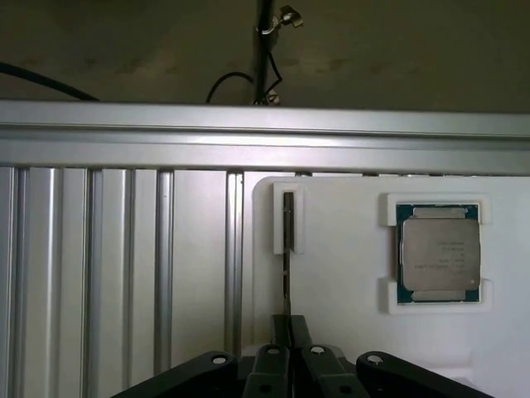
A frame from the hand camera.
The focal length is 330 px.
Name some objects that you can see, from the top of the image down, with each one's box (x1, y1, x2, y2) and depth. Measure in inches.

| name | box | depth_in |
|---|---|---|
| black metal pole | [254, 0, 274, 104] | 15.2 |
| white plastic tray | [253, 177, 530, 397] | 7.2 |
| silver green computer processor | [396, 204, 480, 303] | 6.8 |

